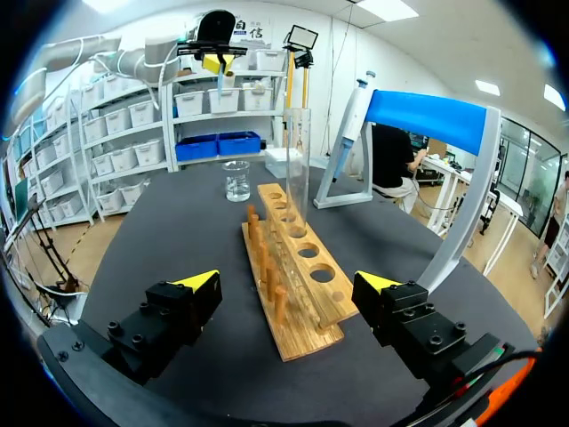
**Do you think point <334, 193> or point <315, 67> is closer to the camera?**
Point <334, 193>

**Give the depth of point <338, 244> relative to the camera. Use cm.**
Approximately 31.1 cm

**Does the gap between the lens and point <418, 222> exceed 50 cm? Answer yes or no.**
No

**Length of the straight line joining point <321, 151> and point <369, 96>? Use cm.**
Approximately 244.6 cm

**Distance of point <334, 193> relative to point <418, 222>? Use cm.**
Approximately 23.5 cm

